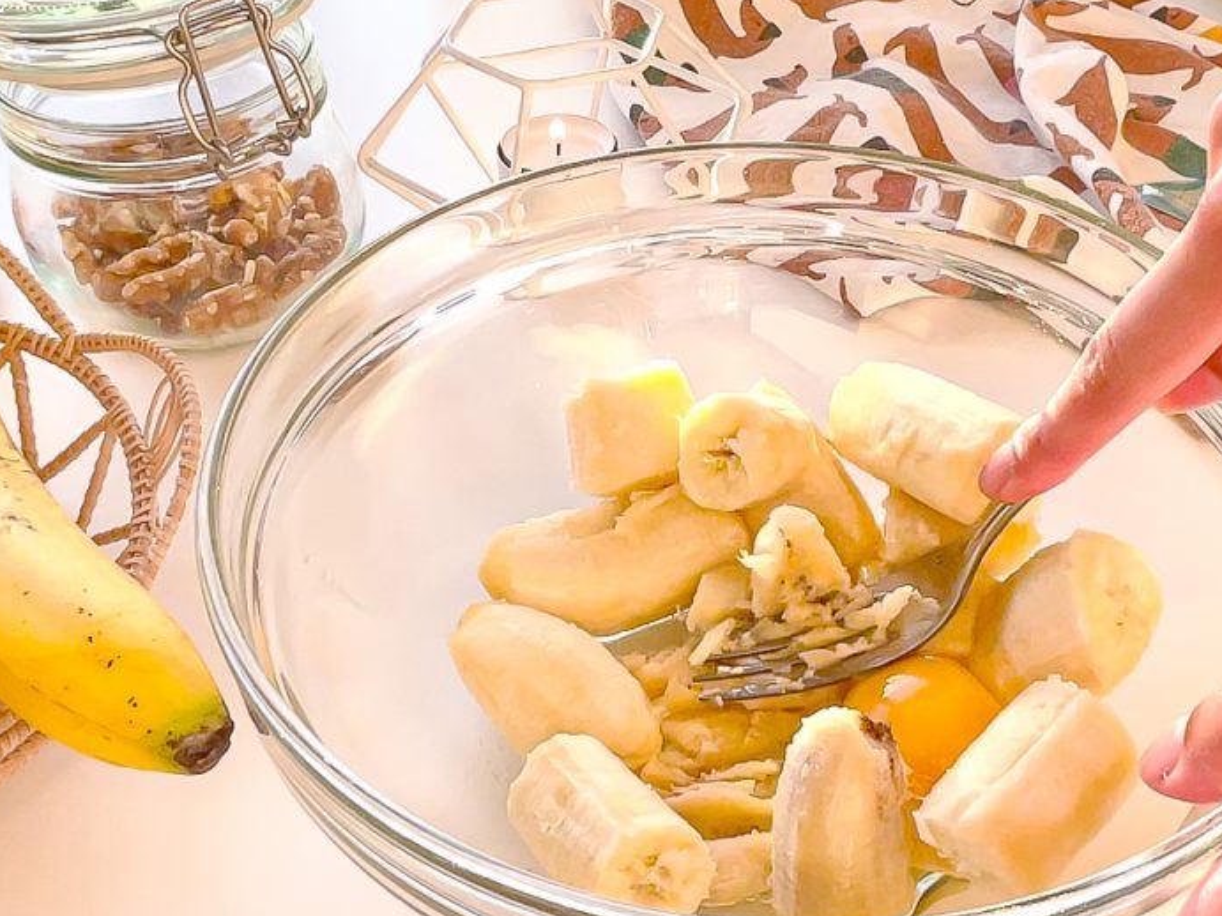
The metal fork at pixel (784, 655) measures 2.1 cm across.
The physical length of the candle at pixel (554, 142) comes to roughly 3.4 cm.
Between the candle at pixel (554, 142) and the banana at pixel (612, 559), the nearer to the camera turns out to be the banana.
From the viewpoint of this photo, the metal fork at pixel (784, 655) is 50.7 cm away.
